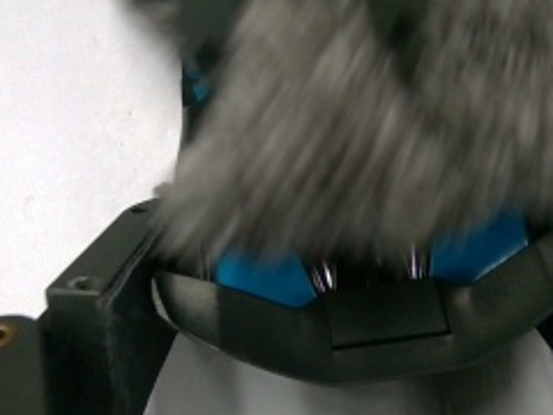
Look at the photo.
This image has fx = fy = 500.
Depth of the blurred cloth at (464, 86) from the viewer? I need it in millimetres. 65 millimetres.
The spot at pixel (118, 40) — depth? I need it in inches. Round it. 6 inches.
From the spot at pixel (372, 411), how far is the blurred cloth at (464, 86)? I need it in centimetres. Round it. 6 centimetres.
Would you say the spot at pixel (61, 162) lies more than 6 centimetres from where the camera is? Yes.
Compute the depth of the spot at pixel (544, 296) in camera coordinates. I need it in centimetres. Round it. 7 centimetres.
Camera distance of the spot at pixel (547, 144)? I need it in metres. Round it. 0.07 metres.
